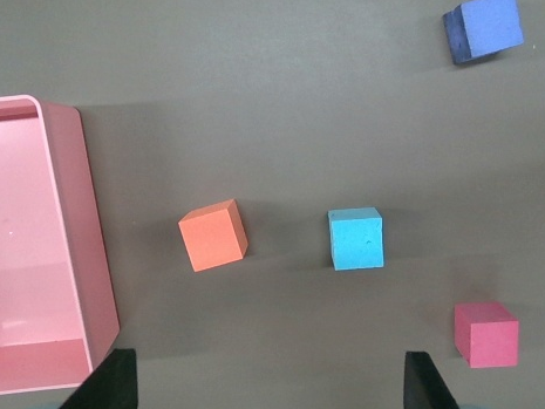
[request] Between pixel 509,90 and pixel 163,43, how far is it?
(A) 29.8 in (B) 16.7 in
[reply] B
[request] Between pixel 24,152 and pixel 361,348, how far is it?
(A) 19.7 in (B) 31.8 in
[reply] A
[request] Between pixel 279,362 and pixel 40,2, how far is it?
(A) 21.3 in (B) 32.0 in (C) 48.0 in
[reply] A
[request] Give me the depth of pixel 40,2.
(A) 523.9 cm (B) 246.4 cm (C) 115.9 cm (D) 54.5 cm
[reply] D
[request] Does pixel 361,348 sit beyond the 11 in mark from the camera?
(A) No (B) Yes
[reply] B
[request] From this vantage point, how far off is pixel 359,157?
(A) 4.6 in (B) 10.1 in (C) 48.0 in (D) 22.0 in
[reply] D
